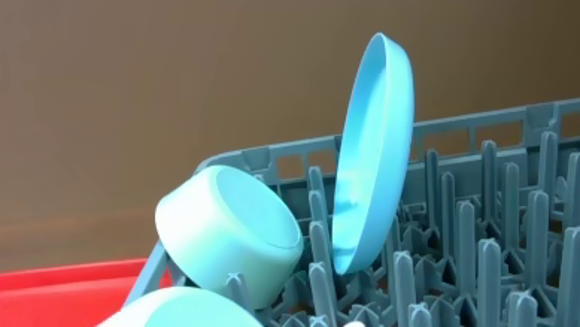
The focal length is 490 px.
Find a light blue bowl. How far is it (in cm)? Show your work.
Position in the image: (373, 197)
Opposite edges: (357, 269), (391, 40)
Size in pixels = √((391 - 357)² + (269 - 40)²) = 232 px
Real size ≈ 15.5 cm
Depth = focal length · real size / size in pixels = 490 · 15.5 / 232 = 32.7 cm
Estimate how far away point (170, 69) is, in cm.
58.0
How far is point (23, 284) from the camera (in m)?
0.51
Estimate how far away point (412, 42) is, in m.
0.56
